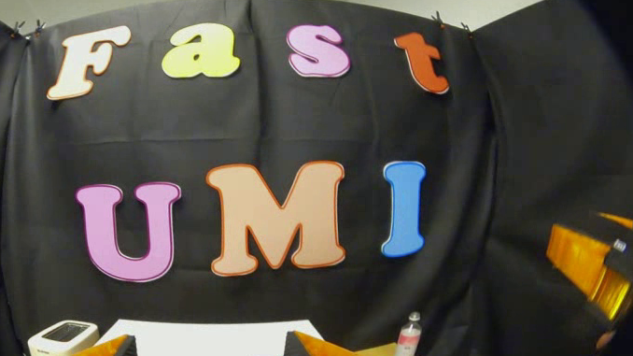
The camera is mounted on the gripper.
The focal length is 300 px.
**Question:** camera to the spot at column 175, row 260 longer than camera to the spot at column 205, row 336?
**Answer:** yes

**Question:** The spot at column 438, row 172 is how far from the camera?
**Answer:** 0.883 m

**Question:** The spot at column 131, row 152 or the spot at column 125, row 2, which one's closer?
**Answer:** the spot at column 131, row 152

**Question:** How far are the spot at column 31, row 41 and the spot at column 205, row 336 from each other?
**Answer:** 1.271 m

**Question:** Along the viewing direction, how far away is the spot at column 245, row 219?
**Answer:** 0.681 m

